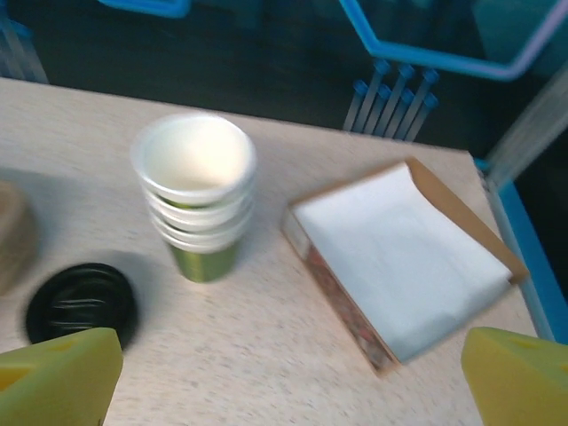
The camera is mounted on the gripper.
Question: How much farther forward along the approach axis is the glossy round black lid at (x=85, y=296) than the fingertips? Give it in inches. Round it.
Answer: The glossy round black lid at (x=85, y=296) is 7 inches ahead.

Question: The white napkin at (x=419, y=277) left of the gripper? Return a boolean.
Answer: False

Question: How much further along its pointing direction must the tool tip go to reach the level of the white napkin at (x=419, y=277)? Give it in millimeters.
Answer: It's 270 millimeters.

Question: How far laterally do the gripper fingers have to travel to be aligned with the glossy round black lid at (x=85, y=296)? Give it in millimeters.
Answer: Should be 191 millimeters left.

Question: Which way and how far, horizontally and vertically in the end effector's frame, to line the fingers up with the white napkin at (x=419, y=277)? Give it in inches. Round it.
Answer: Aligning the claw with the white napkin at (x=419, y=277) in the end effector's frame takes 6 inches right and 7 inches down.

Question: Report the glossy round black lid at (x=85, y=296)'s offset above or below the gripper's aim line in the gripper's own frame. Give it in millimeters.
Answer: The up/down move of the end effector in its own frame that lines it up with the glossy round black lid at (x=85, y=296) is 140 millimeters down.

